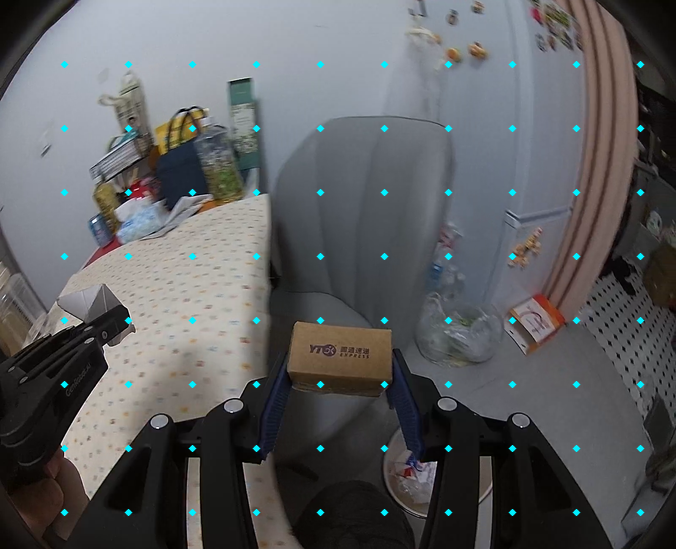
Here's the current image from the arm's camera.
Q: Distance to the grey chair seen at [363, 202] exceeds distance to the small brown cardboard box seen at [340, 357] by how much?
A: 0.421m
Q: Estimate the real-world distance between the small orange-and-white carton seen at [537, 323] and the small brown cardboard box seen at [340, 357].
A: 1.186m
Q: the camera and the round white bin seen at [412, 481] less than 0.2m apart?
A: no
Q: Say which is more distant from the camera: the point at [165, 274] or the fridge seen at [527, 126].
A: the fridge seen at [527, 126]
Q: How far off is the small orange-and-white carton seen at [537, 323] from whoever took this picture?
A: 0.893m
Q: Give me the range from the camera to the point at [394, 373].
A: 0.103m
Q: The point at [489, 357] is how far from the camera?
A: 0.845m
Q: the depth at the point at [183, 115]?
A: 0.560m
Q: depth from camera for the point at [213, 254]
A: 0.396m
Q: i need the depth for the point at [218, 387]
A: 0.214m
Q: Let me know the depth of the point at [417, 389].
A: 0.085m
